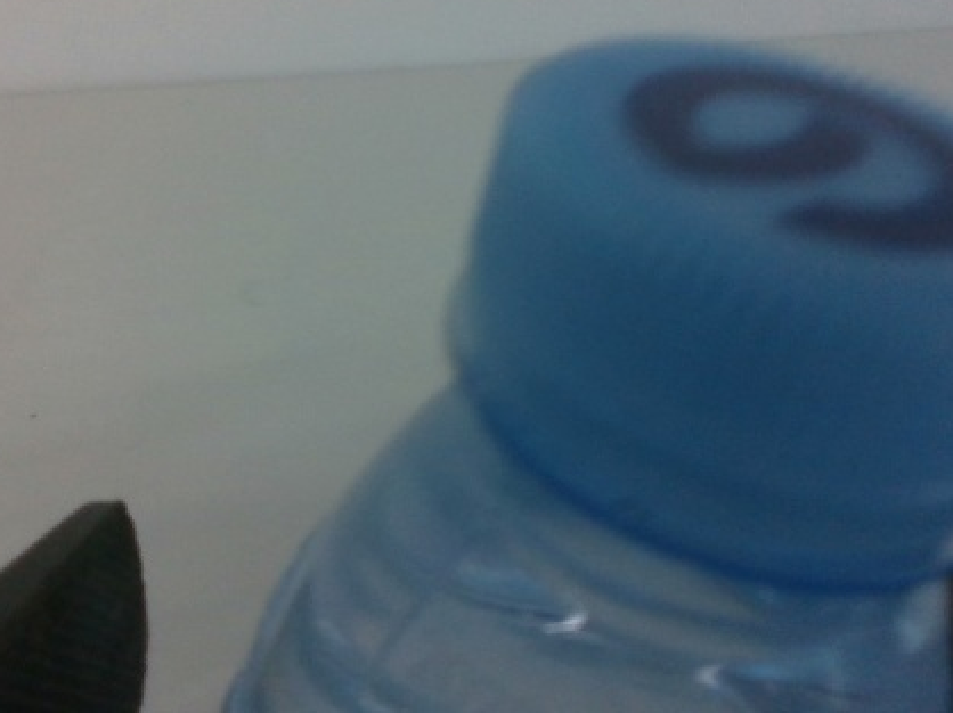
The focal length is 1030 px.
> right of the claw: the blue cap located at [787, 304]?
Yes.
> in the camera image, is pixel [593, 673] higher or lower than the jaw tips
Lower.
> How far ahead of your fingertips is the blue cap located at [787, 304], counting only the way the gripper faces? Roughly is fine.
23 centimetres.
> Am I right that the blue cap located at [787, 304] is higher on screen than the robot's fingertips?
Yes.
